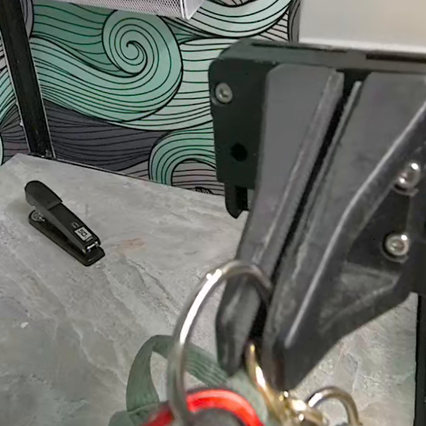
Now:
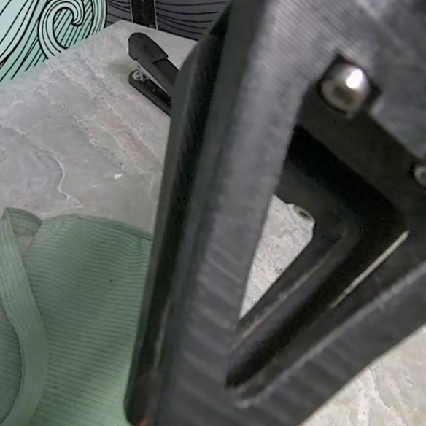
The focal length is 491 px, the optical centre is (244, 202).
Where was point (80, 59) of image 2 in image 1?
out of view
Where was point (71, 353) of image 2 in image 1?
out of view
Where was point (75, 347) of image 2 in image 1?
out of view
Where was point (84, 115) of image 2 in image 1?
out of view
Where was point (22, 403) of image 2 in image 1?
out of view
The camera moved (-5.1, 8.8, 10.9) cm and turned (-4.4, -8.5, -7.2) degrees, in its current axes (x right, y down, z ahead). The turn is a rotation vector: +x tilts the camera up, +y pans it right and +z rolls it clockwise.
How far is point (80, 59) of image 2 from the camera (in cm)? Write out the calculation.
Same point in image 1: out of view, so can't triangulate
Depth by eye ≈ 71.4 cm
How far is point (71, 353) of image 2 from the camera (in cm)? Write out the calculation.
Same point in image 1: out of view, so can't triangulate
Depth by eye ≈ 36.8 cm
